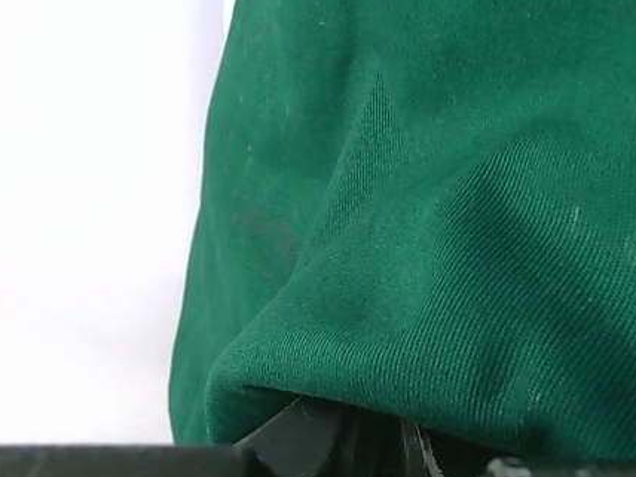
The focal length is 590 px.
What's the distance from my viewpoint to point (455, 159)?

About 100 mm.

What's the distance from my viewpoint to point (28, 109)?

About 540 mm.

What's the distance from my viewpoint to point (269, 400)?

About 101 mm.

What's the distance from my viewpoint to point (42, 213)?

About 571 mm.

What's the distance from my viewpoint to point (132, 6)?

About 540 mm.

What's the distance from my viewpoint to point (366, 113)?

About 126 mm.

